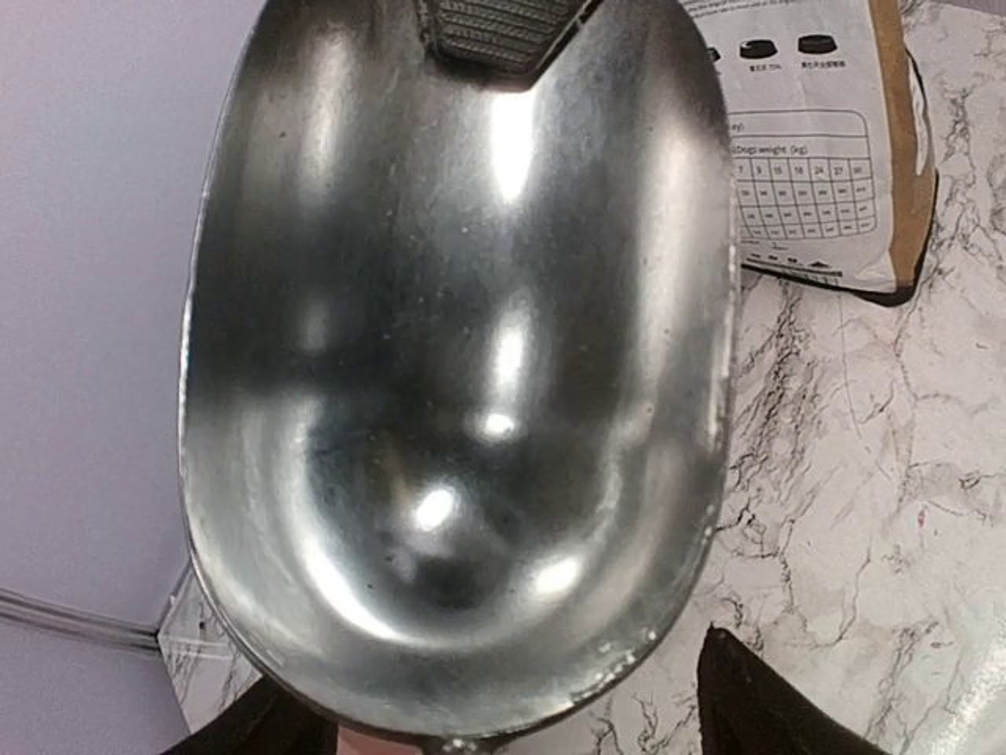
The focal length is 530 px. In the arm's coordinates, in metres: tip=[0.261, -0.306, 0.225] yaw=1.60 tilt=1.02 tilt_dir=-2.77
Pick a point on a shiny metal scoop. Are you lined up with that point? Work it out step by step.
Shiny metal scoop: at (456, 392)
Spot straight below the gripper: (708, 646)
Gap right in the picture: about 0.010 m (as if seen from straight overhead; perspective puts the point's pixel left of the landing spot)
Gap up in the picture: about 0.040 m
Picture right, in the arm's axes = (cos(yaw), sin(yaw)) = (cos(1.60), sin(1.60)) = (-0.029, 1.000)
Picture up, in the arm's axes = (-sin(yaw), cos(yaw)) = (-1.000, -0.029)
Move = gap right * picture right + gap up * picture up = 0.010 * (-0.029, 1.000) + 0.040 * (-1.000, -0.029) = (-0.040, 0.009) m
Goal = tip + move = (0.261, -0.306) + (-0.040, 0.009) = (0.221, -0.297) m
Distance to move = sqrt((-0.040)^2 + 0.009^2) = 0.041 m
Lined up (within 0.02 m)? 0.041 >= 0.02, so no
